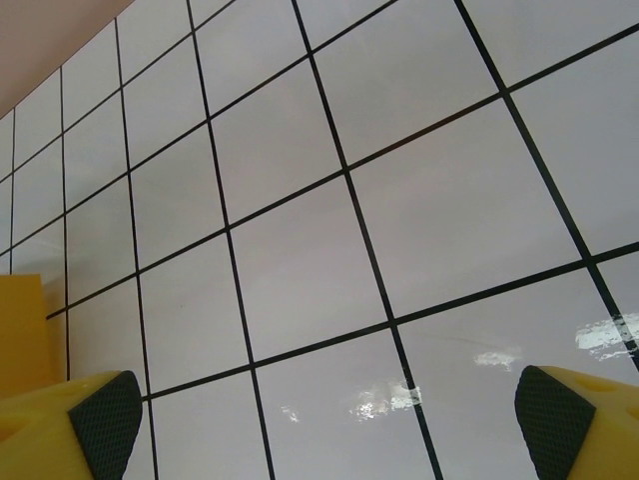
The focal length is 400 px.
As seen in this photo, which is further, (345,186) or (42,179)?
(42,179)

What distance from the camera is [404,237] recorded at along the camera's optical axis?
0.23 m

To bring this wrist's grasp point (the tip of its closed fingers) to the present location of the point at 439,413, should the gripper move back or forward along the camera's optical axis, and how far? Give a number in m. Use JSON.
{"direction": "forward", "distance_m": 0.107}

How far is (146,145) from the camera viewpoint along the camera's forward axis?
358 millimetres

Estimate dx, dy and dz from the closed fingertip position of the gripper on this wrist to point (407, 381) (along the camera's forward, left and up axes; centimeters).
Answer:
(11.7, -4.5, -3.9)

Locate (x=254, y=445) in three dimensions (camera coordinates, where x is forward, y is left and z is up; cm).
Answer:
(24.6, 4.1, -12.6)

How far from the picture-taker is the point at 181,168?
32.9 centimetres

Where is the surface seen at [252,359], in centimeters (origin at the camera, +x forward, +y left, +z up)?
(26.0, 4.4, -7.6)

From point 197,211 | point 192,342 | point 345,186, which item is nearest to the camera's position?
point 345,186

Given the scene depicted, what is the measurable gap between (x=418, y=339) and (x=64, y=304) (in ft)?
1.10

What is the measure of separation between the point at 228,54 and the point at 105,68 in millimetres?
178

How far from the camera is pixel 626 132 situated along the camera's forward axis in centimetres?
18.5

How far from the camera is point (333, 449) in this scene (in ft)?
0.73

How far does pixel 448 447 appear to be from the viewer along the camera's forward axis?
0.640 ft

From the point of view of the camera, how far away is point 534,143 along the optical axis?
204 millimetres

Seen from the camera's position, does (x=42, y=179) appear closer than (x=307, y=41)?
No

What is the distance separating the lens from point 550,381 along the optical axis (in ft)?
0.26

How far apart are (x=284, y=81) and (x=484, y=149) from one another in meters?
0.16

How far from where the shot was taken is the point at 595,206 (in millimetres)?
186

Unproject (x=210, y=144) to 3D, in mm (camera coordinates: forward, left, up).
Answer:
(318, 88, 80)

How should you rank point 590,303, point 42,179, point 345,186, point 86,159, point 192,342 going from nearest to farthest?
1. point 590,303
2. point 345,186
3. point 192,342
4. point 86,159
5. point 42,179

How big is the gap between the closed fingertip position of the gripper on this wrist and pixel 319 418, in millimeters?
153

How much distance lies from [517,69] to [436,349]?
0.16 meters

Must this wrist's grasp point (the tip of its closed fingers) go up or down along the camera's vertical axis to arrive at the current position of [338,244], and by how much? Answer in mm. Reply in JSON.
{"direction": "up", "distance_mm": 34}

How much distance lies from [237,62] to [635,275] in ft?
0.99

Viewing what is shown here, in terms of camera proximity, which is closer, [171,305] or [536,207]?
[536,207]

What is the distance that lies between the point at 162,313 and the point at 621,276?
29.2cm
